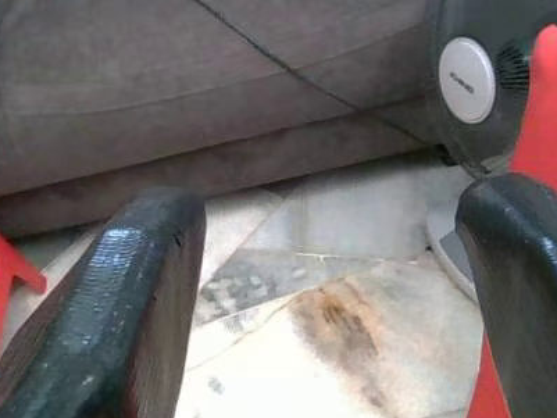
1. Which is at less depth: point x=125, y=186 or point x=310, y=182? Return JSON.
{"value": "point x=125, y=186"}
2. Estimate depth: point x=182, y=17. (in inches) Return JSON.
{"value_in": 31.1}
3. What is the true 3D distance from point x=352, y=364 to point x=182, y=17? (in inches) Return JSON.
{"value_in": 22.0}
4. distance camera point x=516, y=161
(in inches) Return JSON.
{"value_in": 16.2}
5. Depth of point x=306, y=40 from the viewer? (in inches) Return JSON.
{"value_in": 31.2}
